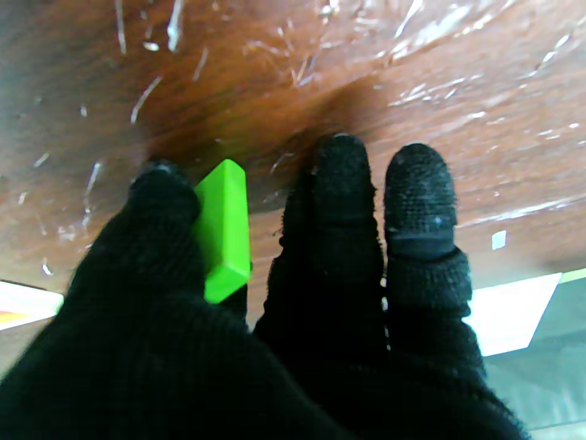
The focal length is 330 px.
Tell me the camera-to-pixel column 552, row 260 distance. 0.370 meters
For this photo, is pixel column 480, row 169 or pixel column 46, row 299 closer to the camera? pixel column 480, row 169
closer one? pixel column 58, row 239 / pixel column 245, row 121 pixel column 245, row 121
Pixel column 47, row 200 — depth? 0.109 meters
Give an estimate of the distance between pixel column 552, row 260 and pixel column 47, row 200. 0.445 meters
